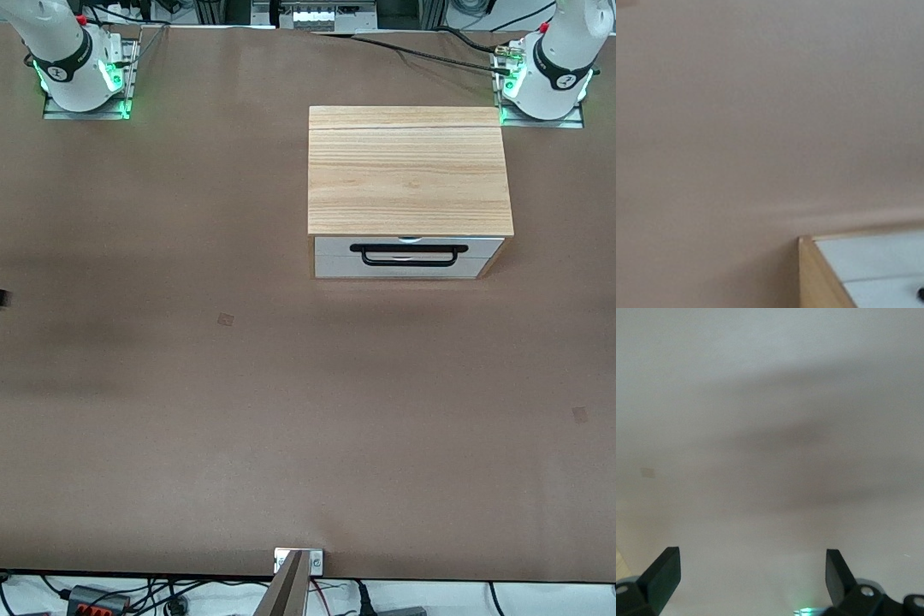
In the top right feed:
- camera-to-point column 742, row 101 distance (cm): 53
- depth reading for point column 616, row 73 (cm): 49
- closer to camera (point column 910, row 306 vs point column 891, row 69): point column 910, row 306
